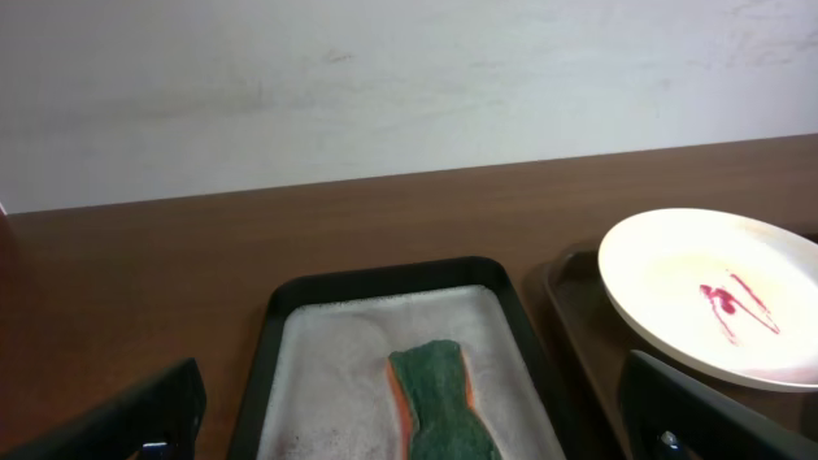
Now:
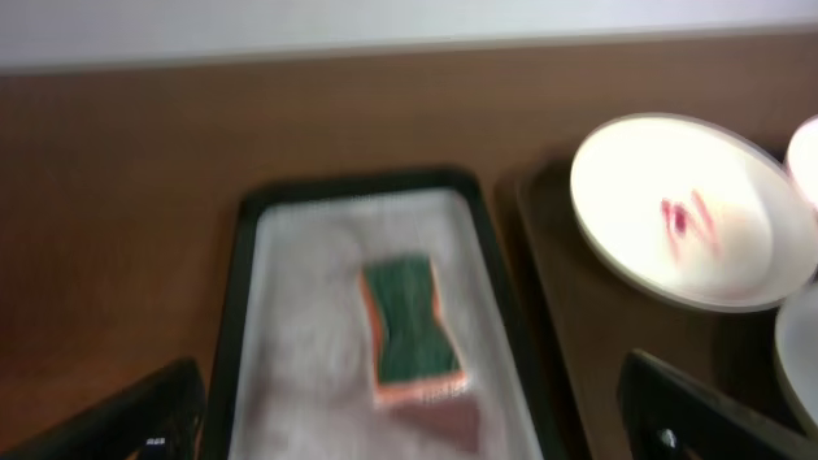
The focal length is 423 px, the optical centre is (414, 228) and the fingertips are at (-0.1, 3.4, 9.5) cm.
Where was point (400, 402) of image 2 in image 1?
out of view
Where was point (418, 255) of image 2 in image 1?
[448, 344]
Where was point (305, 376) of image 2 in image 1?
out of view
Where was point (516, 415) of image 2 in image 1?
out of view
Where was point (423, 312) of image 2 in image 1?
[456, 400]
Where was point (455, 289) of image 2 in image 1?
[489, 378]
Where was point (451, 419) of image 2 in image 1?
out of view
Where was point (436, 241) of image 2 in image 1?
[467, 331]
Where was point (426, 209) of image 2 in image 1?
[454, 302]
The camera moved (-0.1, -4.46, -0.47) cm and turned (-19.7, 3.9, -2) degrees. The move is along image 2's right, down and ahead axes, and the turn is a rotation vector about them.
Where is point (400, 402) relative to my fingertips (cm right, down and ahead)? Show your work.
Same point in image 1: out of view, so can't triangulate
Depth ≈ 25.7 cm
Right of the camera = (x - centre x) * depth / focal length = (400 - 414) * 25.7 / 423 = -0.9 cm
Down from the camera = (y - centre y) * depth / focal length = (402 - 228) * 25.7 / 423 = 10.6 cm
From the fingertips = (right, down, depth) - fingertips = (-0.9, 10.6, 25.7) - (-0.1, 3.4, 9.5) = (-0.8, 7.2, 16.2) cm
Would closing now pinch that exact spot? no
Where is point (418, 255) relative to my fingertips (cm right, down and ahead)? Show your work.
Same point in image 1: (448, 344)
Lens distortion: small
With the camera's turn undone = (448, 344) rotated by (19.7, -3.9, 2) degrees = (417, 196)
Disparity in y = 196 - 255 = -59 px
Pixels from centre = 196 - 228 = -32 px
Depth = (focal length * move down - pixels from centre * move ahead) / disparity = (423 * (-4.46) - (-32) * (-0.47)) / (-59) = (-1886.58 - 15.04) / (-59) = -1901.62 / (-59) = 32.2 cm
Right of the camera = (x - centre x) * depth / focal length = (418 - 414) * 32.2 / 423 = 0.3 cm
Down from the camera = (y - centre y) * depth / focal length = (255 - 228) * 32.2 / 423 = 2.1 cm
From the fingertips = (right, down, depth) - fingertips = (0.3, 2.1, 32.2) - (-0.1, 3.4, 9.5) = (0.4, -1.3, 22.7) cm
Would closing now pinch that exact spot? no
